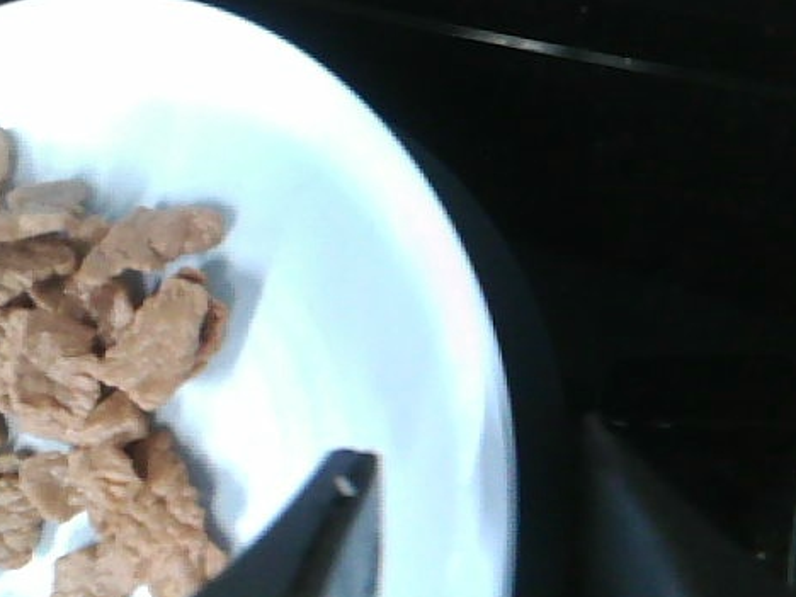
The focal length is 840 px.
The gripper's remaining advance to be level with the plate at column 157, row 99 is 7.1 cm.
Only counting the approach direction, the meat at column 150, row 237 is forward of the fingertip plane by 5.9 cm.
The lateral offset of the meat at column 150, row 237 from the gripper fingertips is 6.4 cm left.
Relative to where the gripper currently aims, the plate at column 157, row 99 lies 6.4 cm left and 4.5 cm up.
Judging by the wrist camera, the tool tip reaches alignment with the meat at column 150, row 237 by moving up.
